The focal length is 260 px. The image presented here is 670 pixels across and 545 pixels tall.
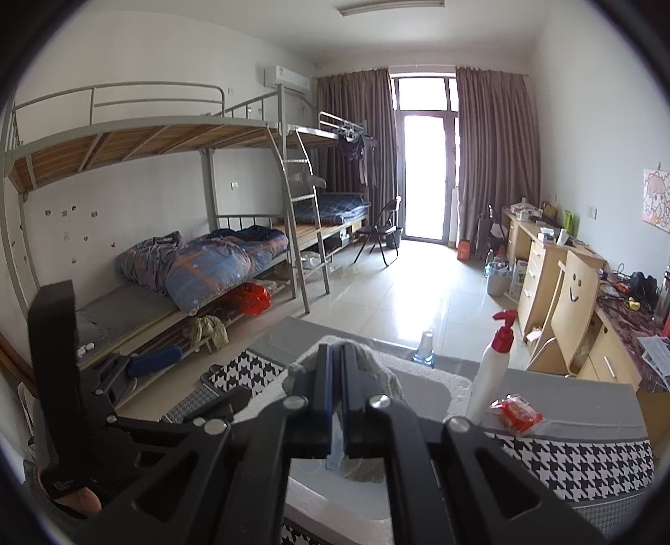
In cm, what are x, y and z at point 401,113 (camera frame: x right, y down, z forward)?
(96.3, -249.6, 303.6)

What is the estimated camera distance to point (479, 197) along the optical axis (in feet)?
9.59

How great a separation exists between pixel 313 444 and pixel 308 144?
3206mm

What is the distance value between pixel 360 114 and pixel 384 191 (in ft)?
4.07

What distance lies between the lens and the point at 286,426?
0.222 ft

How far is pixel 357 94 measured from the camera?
3036 mm

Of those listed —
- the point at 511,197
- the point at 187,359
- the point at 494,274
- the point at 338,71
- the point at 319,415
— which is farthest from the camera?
the point at 338,71

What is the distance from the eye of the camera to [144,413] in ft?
3.37

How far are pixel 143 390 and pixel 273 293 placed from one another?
1334mm

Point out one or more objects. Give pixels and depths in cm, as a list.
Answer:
- red packet (517, 414): 28.7 cm
- box (440, 382): 21.5 cm

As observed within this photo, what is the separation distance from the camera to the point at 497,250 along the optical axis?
2.56m

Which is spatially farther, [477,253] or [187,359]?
[477,253]

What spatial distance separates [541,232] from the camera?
1319 mm

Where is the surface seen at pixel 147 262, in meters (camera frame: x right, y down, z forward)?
(-1.339, -0.169, 1.466)

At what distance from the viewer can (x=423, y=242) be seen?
146.07 inches

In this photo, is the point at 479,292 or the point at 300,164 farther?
the point at 479,292

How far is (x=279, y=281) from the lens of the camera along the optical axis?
236.0cm

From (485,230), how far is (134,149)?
352.1cm
